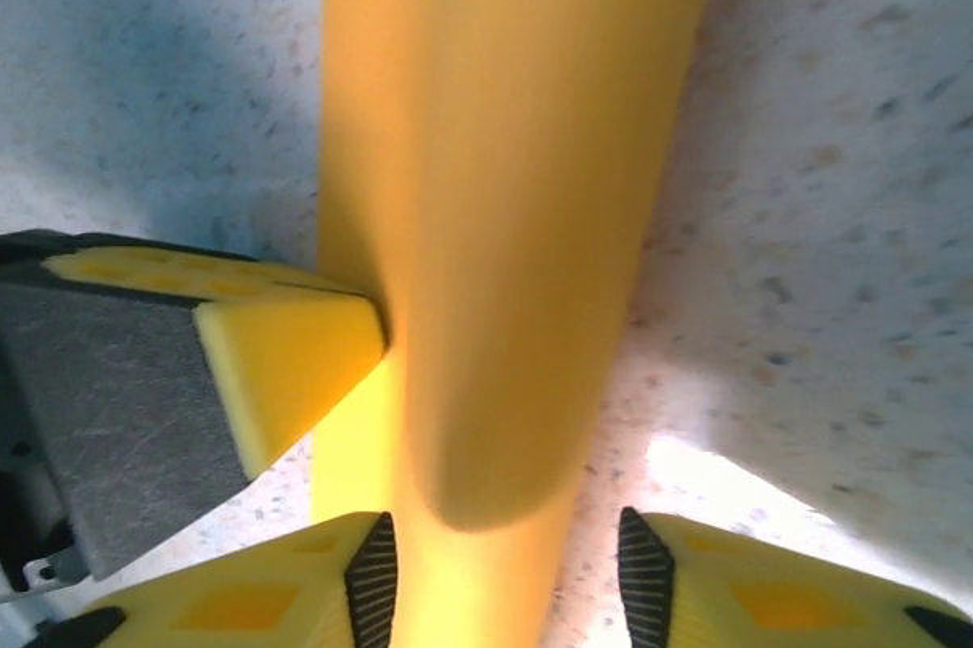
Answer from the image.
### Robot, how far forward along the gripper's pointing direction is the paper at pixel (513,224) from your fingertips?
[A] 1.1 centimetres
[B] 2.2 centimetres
B

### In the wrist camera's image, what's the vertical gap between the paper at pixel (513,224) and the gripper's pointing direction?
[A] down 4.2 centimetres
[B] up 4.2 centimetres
B

